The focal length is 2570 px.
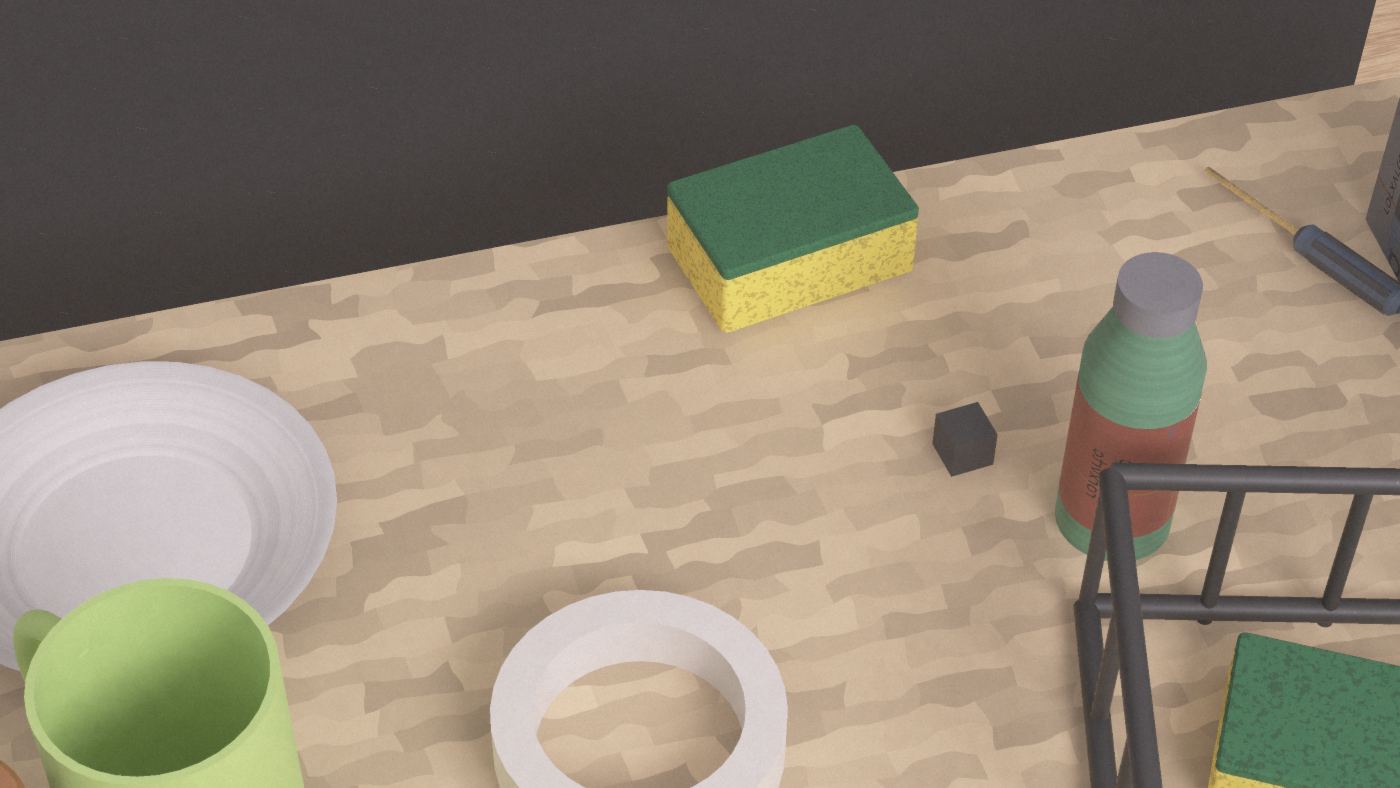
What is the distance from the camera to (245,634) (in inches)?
33.03

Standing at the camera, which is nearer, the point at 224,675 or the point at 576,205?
the point at 224,675

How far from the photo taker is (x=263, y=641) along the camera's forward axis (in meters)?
0.824

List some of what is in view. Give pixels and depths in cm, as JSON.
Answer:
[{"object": "block", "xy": [964, 439], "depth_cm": 100.6}, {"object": "plate", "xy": [157, 490], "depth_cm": 100.4}]

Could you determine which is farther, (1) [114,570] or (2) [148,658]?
(1) [114,570]

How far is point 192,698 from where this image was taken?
882 mm

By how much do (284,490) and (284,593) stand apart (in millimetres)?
57

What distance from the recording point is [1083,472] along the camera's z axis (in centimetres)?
96.3

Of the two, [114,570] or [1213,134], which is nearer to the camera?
[114,570]

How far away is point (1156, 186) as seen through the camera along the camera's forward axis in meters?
1.130

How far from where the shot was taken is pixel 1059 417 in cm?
103.9

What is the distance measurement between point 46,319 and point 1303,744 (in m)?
0.653

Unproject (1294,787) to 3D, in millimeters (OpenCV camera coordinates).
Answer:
(207, 137, 893)

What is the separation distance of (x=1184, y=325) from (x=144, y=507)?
15.90 inches

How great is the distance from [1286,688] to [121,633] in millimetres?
407

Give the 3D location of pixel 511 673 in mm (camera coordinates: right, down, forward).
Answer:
(-68, 100, 923)

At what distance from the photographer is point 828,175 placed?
3.534 ft

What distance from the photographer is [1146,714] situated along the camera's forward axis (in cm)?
83.7
